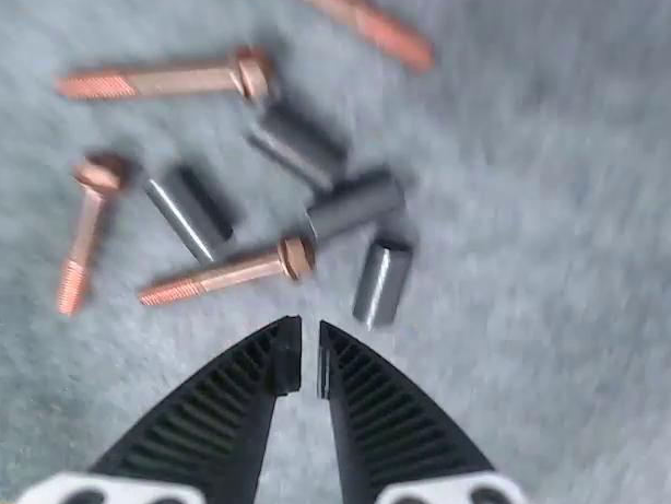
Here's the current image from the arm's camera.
Q1. the depth at the bolt located at (222, 274)?
A1. It's about 0.197 m away.

Q2. Give the depth of pixel (86, 124) relative to the camera.
A2. I'd estimate 0.183 m.

Q3. How far from the camera would you say pixel (418, 453) is?
A3. 0.086 m or so.

Q4. Estimate depth: pixel (215, 383).
A4. It's 0.105 m away.

